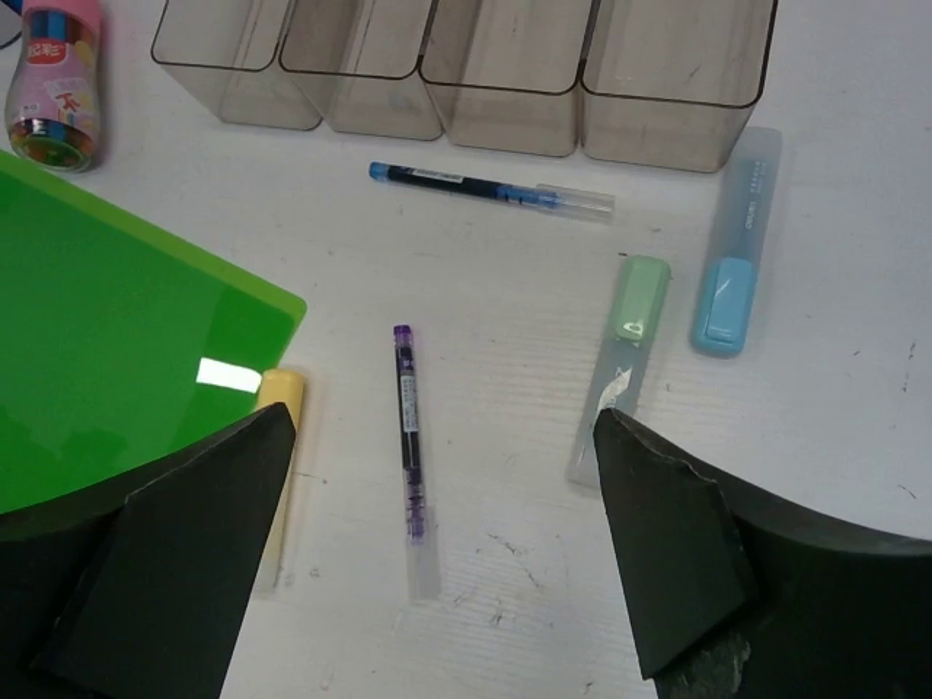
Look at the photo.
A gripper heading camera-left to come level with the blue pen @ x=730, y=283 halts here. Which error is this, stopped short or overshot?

overshot

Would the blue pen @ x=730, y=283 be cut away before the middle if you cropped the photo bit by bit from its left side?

no

